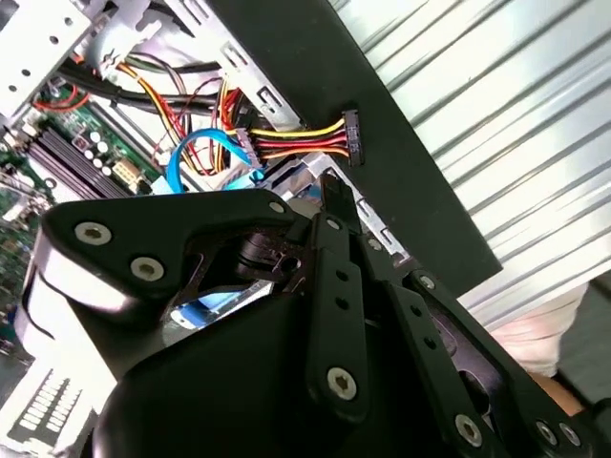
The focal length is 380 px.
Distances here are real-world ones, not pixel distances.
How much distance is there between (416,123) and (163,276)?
1.041 ft

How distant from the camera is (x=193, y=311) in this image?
23.1cm

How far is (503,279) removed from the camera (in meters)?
0.44

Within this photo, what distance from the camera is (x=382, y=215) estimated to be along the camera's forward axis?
0.619 ft

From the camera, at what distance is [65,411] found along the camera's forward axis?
0.39 m

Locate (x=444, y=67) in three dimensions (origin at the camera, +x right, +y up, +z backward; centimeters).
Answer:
(11.9, 13.6, -31.9)

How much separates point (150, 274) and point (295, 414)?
0.121ft

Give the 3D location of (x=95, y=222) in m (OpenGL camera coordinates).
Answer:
(-0.042, 0.001, -0.075)

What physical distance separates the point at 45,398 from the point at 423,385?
45.1 cm

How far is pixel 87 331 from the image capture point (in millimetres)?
67

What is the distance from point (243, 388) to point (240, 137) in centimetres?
12.6

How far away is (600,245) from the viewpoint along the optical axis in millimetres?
417

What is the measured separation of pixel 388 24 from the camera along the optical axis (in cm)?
30.0

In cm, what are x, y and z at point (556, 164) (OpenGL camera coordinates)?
(24.8, 6.2, -36.9)

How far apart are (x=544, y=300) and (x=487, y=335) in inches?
16.64

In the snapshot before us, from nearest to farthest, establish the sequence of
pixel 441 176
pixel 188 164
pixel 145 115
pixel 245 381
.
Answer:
pixel 245 381 < pixel 441 176 < pixel 188 164 < pixel 145 115

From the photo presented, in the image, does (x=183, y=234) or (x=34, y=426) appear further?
(x=34, y=426)

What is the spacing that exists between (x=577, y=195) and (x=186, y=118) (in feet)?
1.27

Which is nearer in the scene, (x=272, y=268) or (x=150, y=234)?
(x=150, y=234)

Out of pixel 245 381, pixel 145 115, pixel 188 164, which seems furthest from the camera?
pixel 145 115

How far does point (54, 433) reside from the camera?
37.1 cm

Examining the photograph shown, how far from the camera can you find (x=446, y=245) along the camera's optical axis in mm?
199
